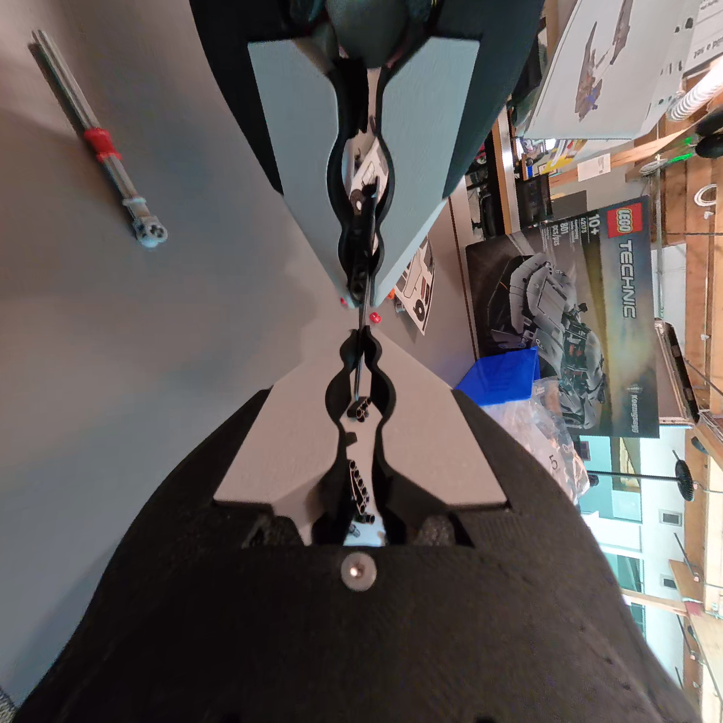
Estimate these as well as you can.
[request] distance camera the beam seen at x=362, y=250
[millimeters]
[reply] 137 millimetres
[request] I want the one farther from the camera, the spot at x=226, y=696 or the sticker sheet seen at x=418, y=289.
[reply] The sticker sheet seen at x=418, y=289
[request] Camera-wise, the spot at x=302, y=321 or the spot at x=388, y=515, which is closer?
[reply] The spot at x=302, y=321
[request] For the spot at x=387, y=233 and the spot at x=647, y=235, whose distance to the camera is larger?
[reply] The spot at x=647, y=235
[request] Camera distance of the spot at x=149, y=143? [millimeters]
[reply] 120 millimetres
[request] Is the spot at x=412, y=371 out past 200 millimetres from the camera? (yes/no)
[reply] No
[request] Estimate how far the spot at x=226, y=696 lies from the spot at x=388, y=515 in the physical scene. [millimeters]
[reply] 221 millimetres
